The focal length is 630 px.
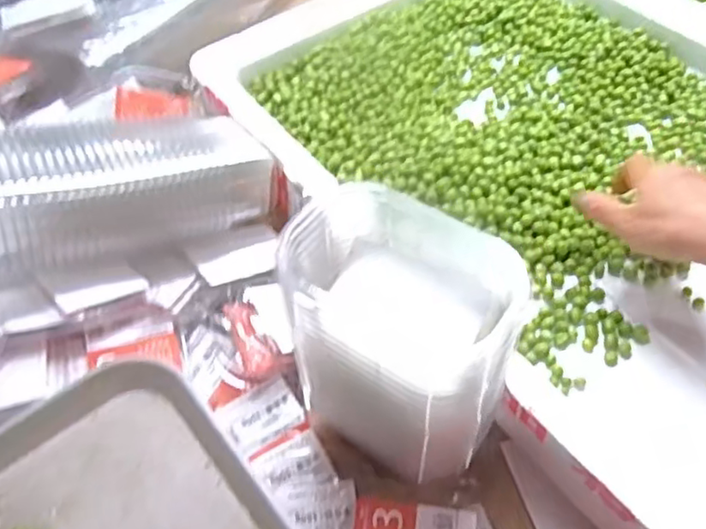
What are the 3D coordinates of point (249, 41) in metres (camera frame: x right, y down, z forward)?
(-0.105, -0.233, 0.670)

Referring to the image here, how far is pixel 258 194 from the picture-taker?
0.531 m

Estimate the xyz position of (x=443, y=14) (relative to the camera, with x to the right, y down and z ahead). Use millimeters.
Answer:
(104, -283, 709)

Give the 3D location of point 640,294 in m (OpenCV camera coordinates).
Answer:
(0.226, 0.024, 0.477)

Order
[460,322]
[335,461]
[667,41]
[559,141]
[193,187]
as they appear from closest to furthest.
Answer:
1. [460,322]
2. [335,461]
3. [193,187]
4. [559,141]
5. [667,41]

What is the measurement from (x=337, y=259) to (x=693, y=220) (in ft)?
0.734

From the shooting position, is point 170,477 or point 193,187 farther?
point 193,187

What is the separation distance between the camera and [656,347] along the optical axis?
448 mm

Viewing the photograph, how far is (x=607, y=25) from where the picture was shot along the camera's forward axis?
2.170 feet

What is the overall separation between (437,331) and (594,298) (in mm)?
199

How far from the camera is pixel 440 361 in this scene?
12.93 inches

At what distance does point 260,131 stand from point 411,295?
0.927 feet

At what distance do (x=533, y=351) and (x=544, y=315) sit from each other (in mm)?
32

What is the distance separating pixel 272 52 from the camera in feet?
2.202

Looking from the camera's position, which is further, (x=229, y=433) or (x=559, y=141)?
(x=559, y=141)

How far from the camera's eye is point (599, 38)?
0.650 metres

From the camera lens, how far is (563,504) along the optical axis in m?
0.410

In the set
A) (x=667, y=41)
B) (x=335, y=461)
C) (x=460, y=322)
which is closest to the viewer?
(x=460, y=322)

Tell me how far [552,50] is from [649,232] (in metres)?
0.325

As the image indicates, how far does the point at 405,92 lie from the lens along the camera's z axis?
0.620 meters

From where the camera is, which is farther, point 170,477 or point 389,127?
point 389,127

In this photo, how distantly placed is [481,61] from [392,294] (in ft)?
1.347

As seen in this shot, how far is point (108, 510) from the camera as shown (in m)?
0.355
